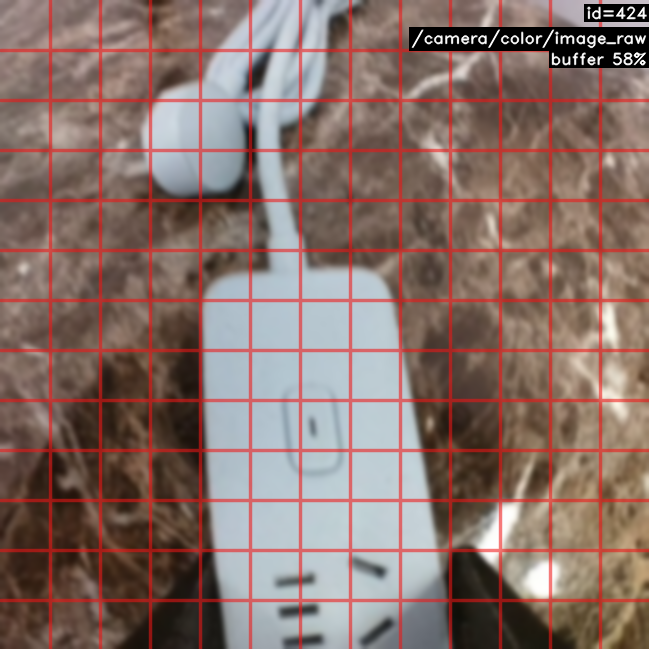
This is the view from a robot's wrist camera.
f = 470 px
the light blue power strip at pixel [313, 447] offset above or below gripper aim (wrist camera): up 0.029 m
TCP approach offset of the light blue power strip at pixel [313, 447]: 0.009 m
